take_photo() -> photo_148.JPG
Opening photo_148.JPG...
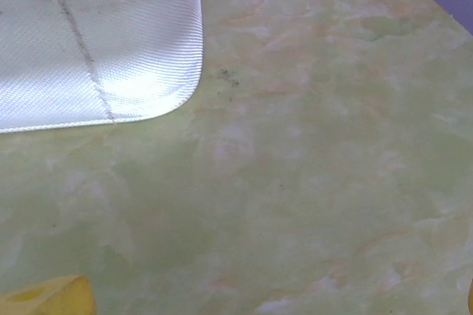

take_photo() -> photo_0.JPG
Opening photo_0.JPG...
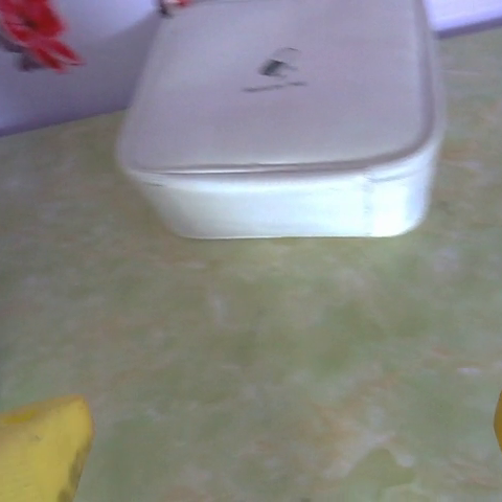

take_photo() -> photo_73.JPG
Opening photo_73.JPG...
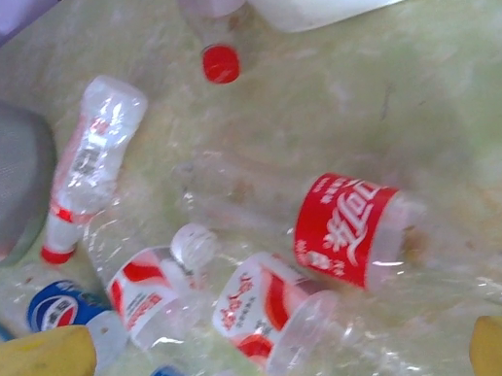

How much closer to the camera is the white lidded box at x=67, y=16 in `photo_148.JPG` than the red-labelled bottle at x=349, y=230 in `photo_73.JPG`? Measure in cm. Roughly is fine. 4 centimetres.
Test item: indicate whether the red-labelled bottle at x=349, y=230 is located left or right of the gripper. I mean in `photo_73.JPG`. Right.
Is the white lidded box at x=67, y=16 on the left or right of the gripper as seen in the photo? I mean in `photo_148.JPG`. Left.
